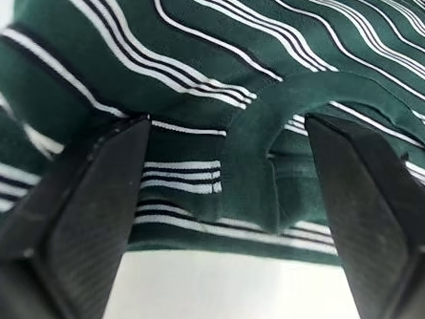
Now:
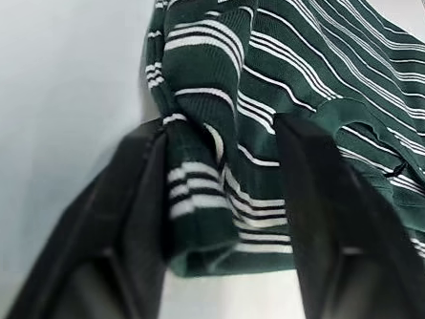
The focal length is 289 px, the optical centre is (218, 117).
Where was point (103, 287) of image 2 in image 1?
on the gripper
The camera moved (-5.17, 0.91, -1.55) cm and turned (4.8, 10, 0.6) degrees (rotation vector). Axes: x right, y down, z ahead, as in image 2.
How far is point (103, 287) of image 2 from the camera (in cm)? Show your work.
Same point in image 1: it moves with the camera, so can't triangulate
Depth ≈ 5.8 cm
